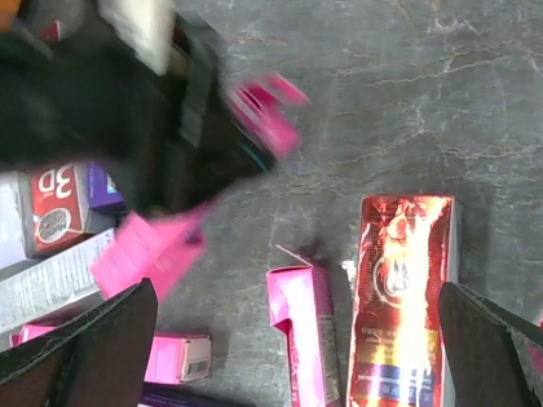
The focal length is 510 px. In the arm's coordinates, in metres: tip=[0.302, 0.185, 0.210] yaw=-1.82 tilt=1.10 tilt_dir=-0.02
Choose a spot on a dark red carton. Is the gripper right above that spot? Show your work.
Dark red carton: at (398, 366)
Spot straight below the gripper: (408, 305)
Error right in the picture ≈ -0.007 m
Error up in the picture ≈ -0.034 m
Picture right, in the arm's axes = (cos(yaw), sin(yaw)) = (cos(-1.82), sin(-1.82)) = (-0.247, -0.969)
Picture up, in the arm's axes = (-sin(yaw), cos(yaw)) = (0.969, -0.247)
Move = error right · picture right + error up · picture up = -0.007 · (-0.247, -0.969) + (-0.034) · (0.969, -0.247) = (-0.031, 0.015) m
Goal = tip + move = (0.302, 0.185) + (-0.031, 0.015) = (0.271, 0.200) m
Length of the move = √((-0.031)² + 0.015²) = 0.034 m
Lined up (within 0.02 m)? 0.034 ≥ 0.02, so no
